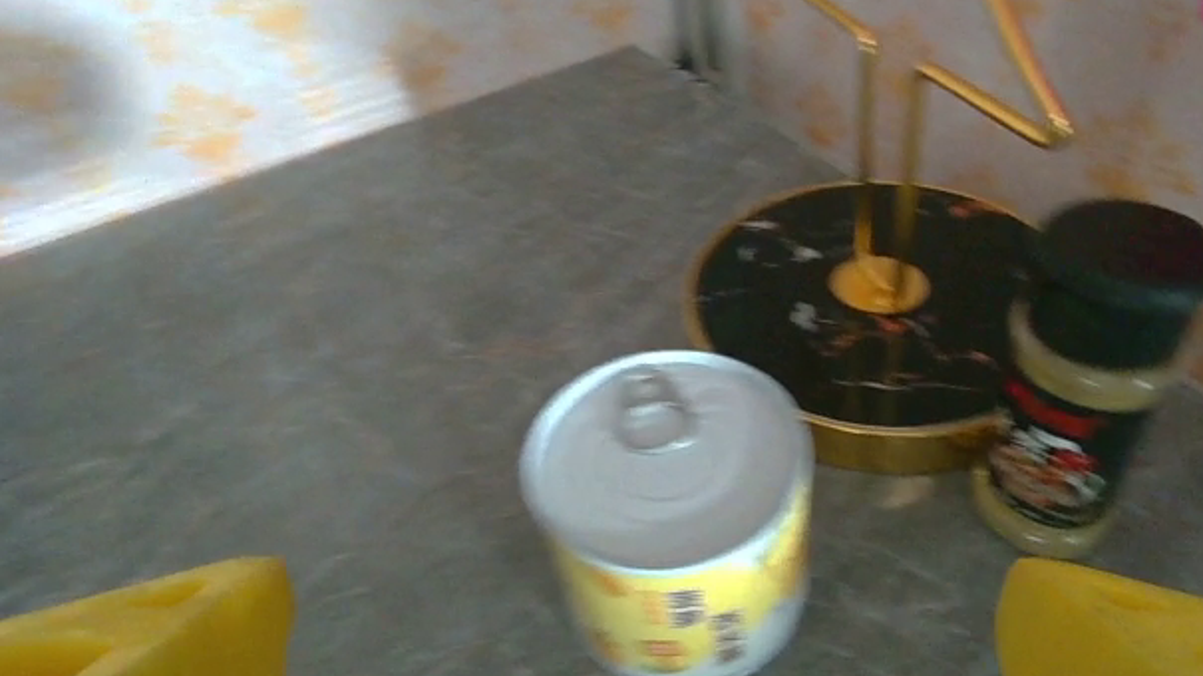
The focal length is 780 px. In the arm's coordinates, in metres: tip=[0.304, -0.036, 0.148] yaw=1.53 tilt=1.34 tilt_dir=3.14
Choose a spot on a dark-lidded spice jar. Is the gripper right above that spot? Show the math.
Dark-lidded spice jar: pixel (1094, 374)
Where the gripper would land: below the image
Offset right in the image ≈ 0.100 m
Offset up in the image ≈ 0.085 m
Image right, in the arm's axes = (cos(yaw), sin(yaw)) = (cos(1.53), sin(1.53)) = (0.041, 0.999)
Image up, in the arm's axes = (-sin(yaw), cos(yaw)) = (-0.999, 0.041)
Move = offset right × image right + offset up × image up = 0.100 × (0.041, 0.999) + 0.085 × (-0.999, 0.041) = (-0.081, 0.103) m
Goal = tip + move = (0.304, -0.036) + (-0.081, 0.103) = (0.223, 0.067) m
Distance to move = √((-0.081)² + 0.103²) = 0.131 m
Lined up (within 0.02 m)? 0.131 ≥ 0.02, so no
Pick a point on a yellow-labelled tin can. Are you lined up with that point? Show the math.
Yellow-labelled tin can: pixel (675, 513)
Where the gripper would land: below the image
Offset right in the image ≈ -0.006 m
Offset up in the image ≈ 0.066 m
Image right, in the arm's axes = (cos(yaw), sin(yaw)) = (cos(1.53), sin(1.53)) = (0.041, 0.999)
Image up, in the arm's axes = (-sin(yaw), cos(yaw)) = (-0.999, 0.041)
Move = offset right × image right + offset up × image up = -0.006 × (0.041, 0.999) + 0.066 × (-0.999, 0.041) = (-0.066, -0.003) m
Goal = tip + move = (0.304, -0.036) + (-0.066, -0.003) = (0.238, -0.039) m
Distance to move = √((-0.066)² + (-0.003)²) = 0.066 m
Lined up (within 0.02 m)? 0.066 ≥ 0.02, so no
